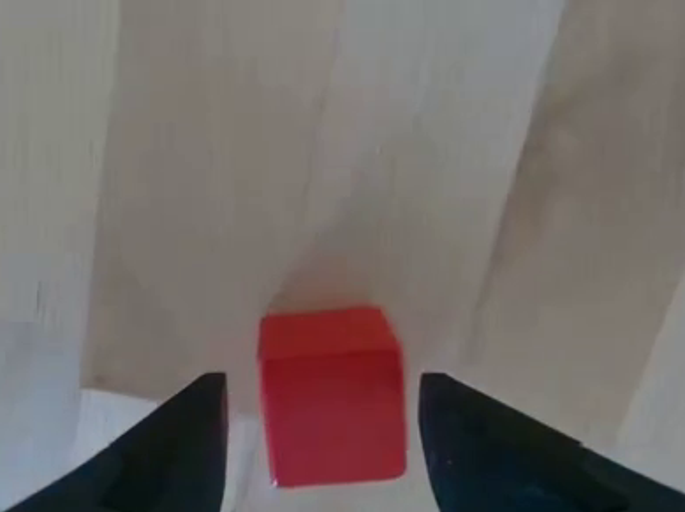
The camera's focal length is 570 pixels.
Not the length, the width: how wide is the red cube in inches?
1.2
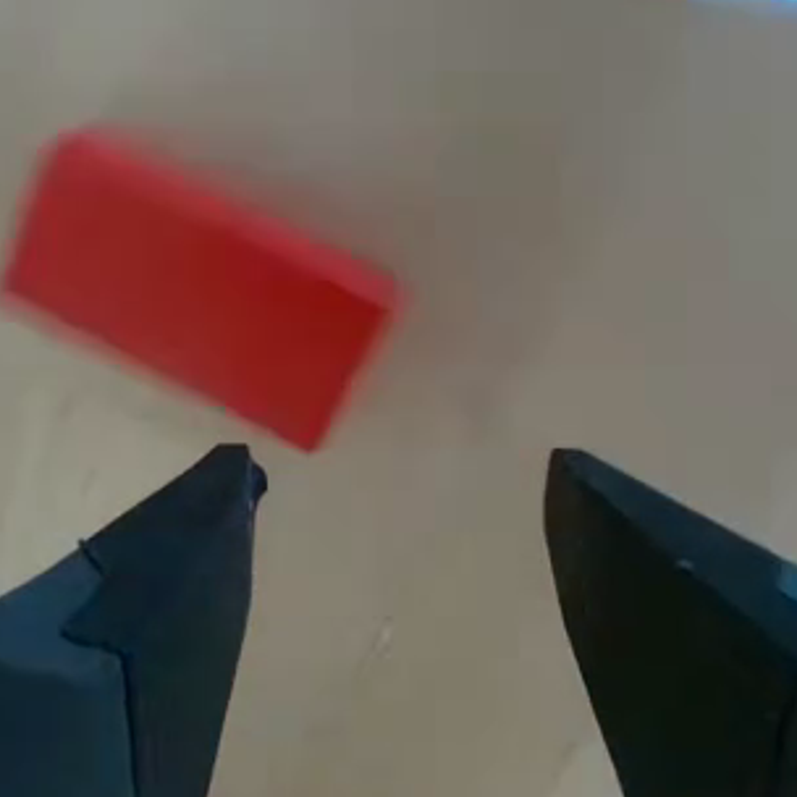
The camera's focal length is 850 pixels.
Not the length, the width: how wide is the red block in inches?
1.3
